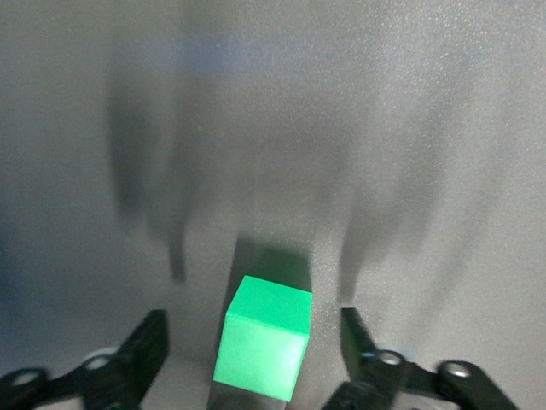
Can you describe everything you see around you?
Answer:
A bright green block sits on a plain grey surface, near the bottom of the view. The black fingers of a gripper reach in on either side of it. Soft, dark shadows fall across the surface beyond.
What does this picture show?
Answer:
A green block on a grey surface between the two black fingers of an open gripper.
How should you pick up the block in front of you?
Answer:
Grip it gently by opposite sides.
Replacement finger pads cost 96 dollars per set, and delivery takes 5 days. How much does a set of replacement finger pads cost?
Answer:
96 dollars
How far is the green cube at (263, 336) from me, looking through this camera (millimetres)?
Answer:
128 mm
